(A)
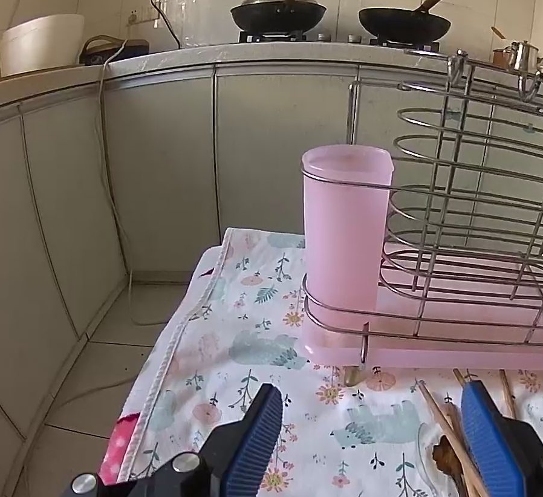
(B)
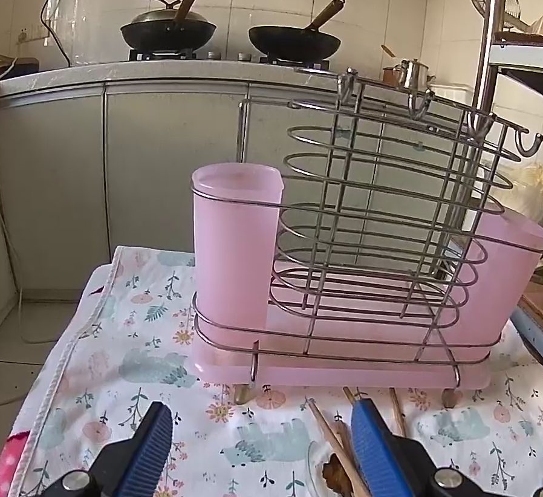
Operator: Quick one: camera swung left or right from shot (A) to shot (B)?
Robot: Right.
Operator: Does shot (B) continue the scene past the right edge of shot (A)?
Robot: Yes.
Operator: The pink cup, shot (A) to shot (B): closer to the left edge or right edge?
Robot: Left edge.
